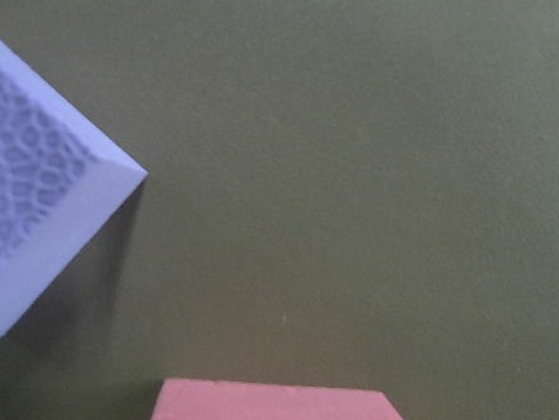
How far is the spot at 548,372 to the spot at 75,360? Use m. About 0.132 metres, straight-line.
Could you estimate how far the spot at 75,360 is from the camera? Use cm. The camera is 16.1 centimetres from the spot at 75,360.
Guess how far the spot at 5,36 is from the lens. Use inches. I'd estimate 6.2 inches.
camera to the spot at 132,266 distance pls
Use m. 0.162 metres.
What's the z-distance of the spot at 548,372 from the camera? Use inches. The spot at 548,372 sits about 6.8 inches away.
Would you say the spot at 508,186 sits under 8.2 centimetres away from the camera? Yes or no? no
